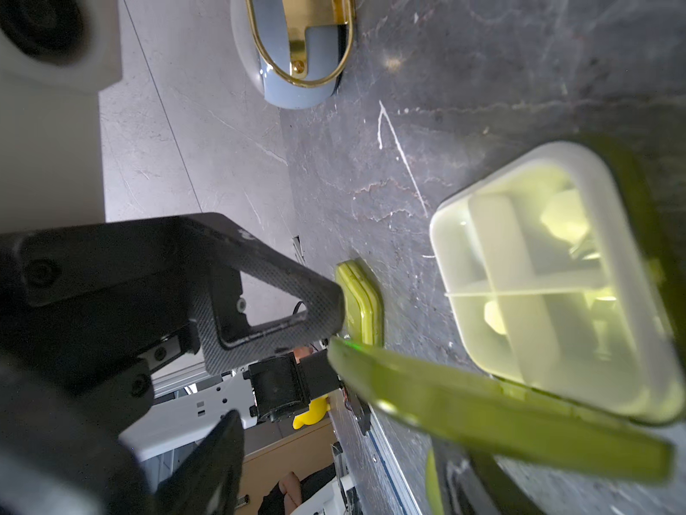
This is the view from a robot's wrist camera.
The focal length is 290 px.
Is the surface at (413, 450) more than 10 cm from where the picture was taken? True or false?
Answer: True
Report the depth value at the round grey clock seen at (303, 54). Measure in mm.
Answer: 174 mm, roughly.
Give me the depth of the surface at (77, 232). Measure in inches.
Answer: It's roughly 3.4 in from the lens.
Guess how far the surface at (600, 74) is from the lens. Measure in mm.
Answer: It's roughly 71 mm from the lens.
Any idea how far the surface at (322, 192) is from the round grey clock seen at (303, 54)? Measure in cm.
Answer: Somewhere around 17.0 cm.
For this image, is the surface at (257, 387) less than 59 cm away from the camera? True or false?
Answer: True
